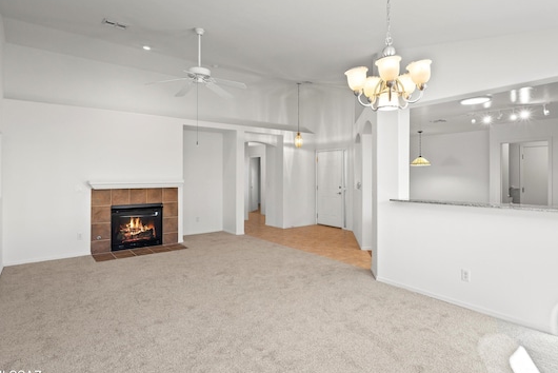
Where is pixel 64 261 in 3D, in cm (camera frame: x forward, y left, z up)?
(535, 336, -117)

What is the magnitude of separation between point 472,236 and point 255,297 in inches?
95.6

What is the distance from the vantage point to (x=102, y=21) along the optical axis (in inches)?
160

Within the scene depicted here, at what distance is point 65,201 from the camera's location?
5582 mm

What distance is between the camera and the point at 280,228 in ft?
27.8

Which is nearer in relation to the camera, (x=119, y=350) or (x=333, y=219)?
(x=119, y=350)

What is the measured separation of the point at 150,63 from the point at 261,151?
5095 millimetres

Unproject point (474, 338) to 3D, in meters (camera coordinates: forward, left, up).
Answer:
(2.85, -1.66, -1.29)

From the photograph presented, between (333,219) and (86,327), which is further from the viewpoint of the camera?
(333,219)

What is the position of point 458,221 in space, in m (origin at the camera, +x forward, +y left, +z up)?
(3.58, -1.95, -0.38)

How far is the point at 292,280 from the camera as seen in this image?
4376 millimetres

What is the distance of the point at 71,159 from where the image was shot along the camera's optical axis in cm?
558

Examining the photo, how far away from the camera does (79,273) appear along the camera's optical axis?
475 centimetres

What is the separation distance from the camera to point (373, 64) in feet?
15.8

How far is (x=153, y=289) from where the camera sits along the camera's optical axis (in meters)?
4.10

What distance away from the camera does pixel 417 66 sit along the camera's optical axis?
2223 millimetres

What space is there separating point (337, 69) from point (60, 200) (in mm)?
5080

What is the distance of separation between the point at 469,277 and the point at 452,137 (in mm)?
5709

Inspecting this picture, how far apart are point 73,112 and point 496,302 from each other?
6.47 metres

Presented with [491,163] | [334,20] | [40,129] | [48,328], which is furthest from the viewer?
[491,163]

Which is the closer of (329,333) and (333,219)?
(329,333)

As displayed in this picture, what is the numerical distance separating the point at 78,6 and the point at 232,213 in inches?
195

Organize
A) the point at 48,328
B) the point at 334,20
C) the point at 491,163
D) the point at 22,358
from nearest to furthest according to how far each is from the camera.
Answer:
the point at 22,358
the point at 48,328
the point at 334,20
the point at 491,163
